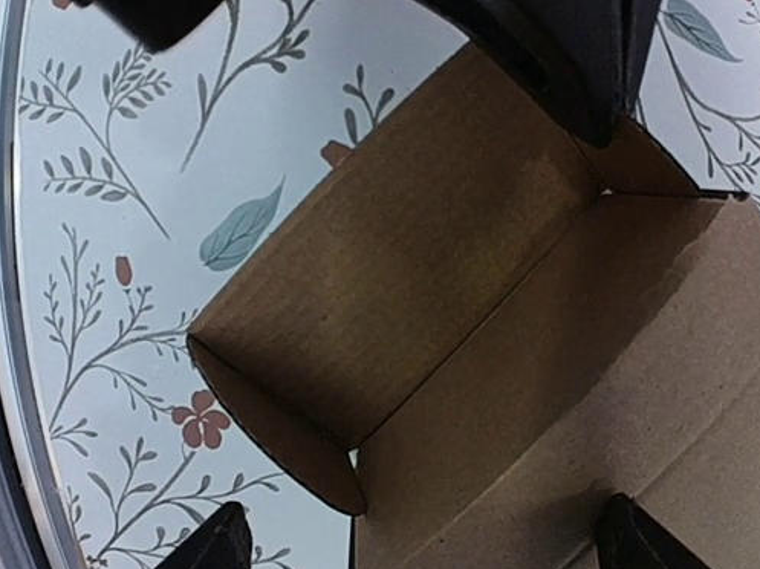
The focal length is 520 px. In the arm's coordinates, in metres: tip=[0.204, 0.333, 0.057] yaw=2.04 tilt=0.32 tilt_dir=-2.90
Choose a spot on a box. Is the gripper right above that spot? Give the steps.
Box: pixel (509, 311)
Where the gripper would land: (424, 535)
Offset right in the image ≈ 0.026 m
Offset up in the image ≈ 0.036 m
Image right, in the arm's axes = (cos(yaw), sin(yaw)) = (cos(2.04), sin(2.04)) = (-0.452, 0.892)
Image up, in the arm's axes = (-sin(yaw), cos(yaw)) = (-0.892, -0.452)
Move = offset right × image right + offset up × image up = 0.026 × (-0.452, 0.892) + 0.036 × (-0.892, -0.452) = (-0.044, 0.007) m
Target = tip + move = (0.204, 0.333) + (-0.044, 0.007) = (0.160, 0.340) m
Length of the move = √((-0.044)² + 0.007²) = 0.045 m
Lined up (within 0.02 m)? 0.045 ≥ 0.02, so no
